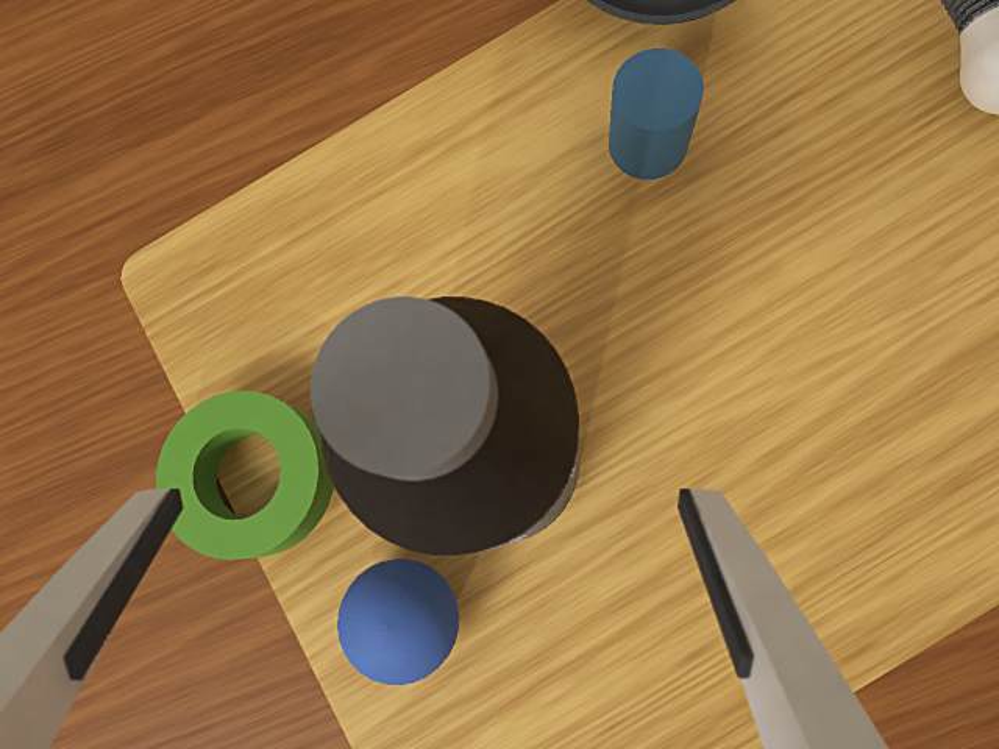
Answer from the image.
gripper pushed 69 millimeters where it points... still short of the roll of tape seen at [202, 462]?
yep
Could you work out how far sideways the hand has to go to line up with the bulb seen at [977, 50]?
179 millimeters right, approximately.
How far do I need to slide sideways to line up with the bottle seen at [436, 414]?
Just about 1 millimeter right.
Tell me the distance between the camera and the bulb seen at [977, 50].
It's about 274 millimeters away.
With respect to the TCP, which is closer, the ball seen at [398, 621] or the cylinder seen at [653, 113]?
I'd say the ball.
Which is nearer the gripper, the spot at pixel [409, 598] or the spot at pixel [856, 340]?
The spot at pixel [409, 598] — that one's closer.
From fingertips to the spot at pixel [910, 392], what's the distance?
roughly 214 millimeters
